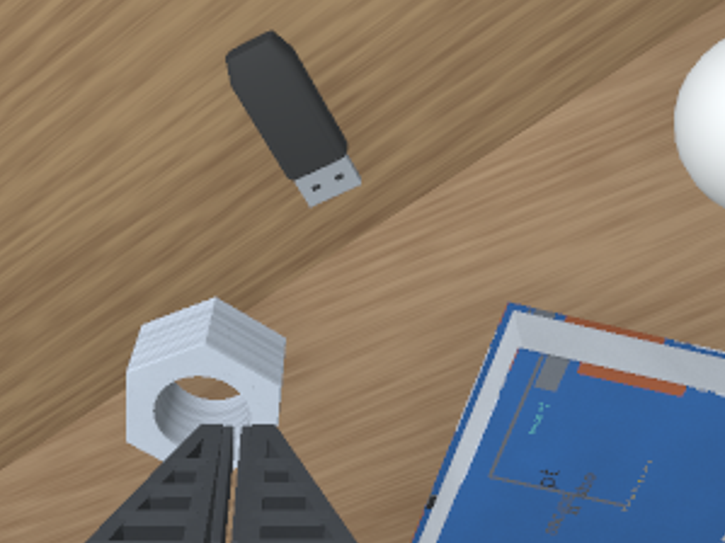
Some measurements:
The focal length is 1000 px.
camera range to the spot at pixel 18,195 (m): 0.247
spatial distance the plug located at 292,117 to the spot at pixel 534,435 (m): 0.103
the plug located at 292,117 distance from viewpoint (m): 0.226
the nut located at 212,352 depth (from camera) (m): 0.247
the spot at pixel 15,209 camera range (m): 0.249
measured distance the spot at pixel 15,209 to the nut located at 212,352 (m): 0.061
